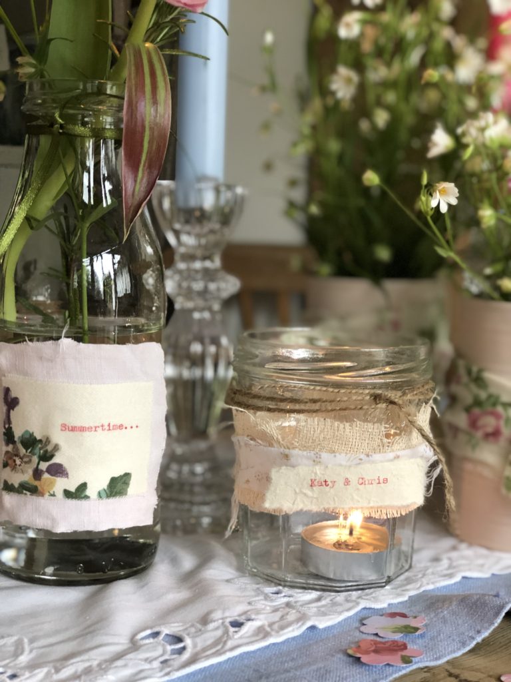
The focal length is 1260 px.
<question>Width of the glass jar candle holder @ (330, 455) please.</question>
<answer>The glass jar candle holder @ (330, 455): about 0.083 metres.</answer>
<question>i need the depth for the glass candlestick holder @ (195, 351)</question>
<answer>Around 0.654 metres.</answer>
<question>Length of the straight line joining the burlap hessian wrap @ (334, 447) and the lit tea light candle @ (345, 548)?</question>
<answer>Just about 0.045 metres.</answer>
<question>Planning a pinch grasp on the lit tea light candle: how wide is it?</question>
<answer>Looks like 0.036 metres.</answer>
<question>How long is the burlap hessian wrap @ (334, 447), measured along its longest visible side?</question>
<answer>0.086 metres, roughly.</answer>
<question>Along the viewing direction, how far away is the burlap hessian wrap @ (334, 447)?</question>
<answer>0.520 metres.</answer>
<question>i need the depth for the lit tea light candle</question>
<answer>Depth: 0.531 metres.</answer>
